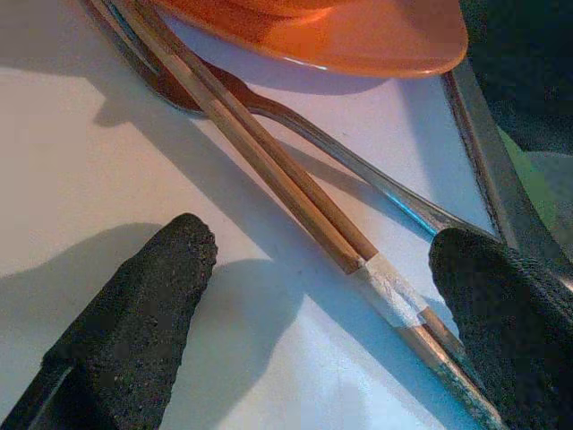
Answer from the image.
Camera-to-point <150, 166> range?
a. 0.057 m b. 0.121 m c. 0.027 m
b
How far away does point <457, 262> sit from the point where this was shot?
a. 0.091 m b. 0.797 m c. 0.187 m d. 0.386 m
a
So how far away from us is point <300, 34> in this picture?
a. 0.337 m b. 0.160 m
b
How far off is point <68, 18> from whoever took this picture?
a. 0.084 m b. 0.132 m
b
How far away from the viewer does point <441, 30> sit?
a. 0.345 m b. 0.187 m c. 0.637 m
b
